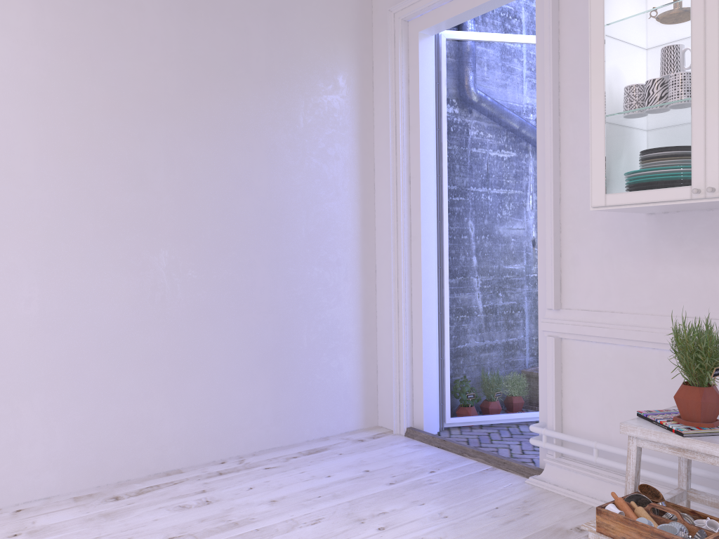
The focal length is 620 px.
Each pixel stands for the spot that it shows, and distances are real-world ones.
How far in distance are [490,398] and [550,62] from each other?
80.3 inches

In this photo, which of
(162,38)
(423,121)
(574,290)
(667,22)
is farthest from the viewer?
(423,121)

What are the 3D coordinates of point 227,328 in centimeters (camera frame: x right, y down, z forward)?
(-71, 32, 335)

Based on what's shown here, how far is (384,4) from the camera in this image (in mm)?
3814

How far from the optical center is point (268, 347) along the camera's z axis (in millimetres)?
3497

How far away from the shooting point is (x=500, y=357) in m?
3.89

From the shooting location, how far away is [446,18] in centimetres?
346

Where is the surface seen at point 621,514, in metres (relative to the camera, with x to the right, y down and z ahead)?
(0.77, 0.72, 1.82)

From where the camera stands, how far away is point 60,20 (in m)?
2.85

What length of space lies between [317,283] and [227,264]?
58cm

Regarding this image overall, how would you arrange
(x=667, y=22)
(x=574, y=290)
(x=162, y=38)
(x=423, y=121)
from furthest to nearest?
(x=423, y=121) > (x=162, y=38) > (x=574, y=290) > (x=667, y=22)

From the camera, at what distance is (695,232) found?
7.73ft

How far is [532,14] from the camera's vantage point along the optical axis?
4.51 meters

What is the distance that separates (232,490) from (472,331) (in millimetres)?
1727

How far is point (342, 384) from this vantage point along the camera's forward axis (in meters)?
3.80

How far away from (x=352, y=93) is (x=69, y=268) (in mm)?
1935

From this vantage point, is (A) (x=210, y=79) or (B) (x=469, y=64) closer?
(A) (x=210, y=79)

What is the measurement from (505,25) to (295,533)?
3.57m

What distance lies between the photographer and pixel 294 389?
360cm

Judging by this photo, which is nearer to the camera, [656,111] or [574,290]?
[656,111]

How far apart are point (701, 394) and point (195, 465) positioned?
2425 mm

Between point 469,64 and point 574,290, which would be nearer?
point 574,290

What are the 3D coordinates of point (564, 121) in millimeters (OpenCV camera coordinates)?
(923, -667, 2809)
